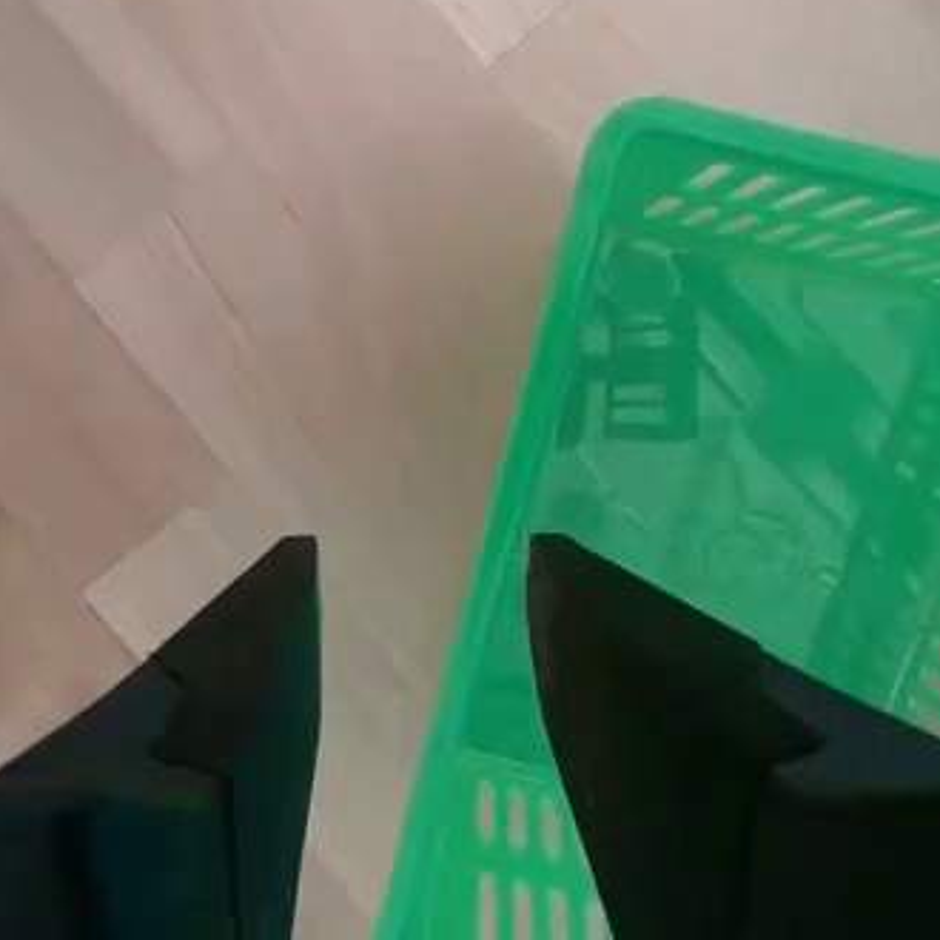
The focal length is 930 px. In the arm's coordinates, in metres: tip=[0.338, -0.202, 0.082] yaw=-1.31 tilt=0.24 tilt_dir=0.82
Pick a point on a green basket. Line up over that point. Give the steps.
Green basket: pixel (890, 411)
Going straight down, the gripper lands at: (453, 453)
Offset right in the picture ~ 0.087 m
Offset up in the picture ~ 0.010 m
Picture right, in the arm's axes = (cos(yaw), sin(yaw)) = (cos(-1.31), sin(-1.31)) = (0.258, -0.966)
Picture up, in the arm's axes = (-sin(yaw), cos(yaw)) = (0.966, 0.258)
Move = offset right * picture right + offset up * picture up = 0.087 * (0.258, -0.966) + 0.010 * (0.966, 0.258) = (0.032, -0.081) m
Goal = tip + move = (0.338, -0.202) + (0.032, -0.081) = (0.370, -0.283) m
Length of the move = sqrt(0.032**2 + (-0.081)**2) = 0.087 m
Lined up before moving (within 0.02 m)? 0.087 >= 0.02, so no
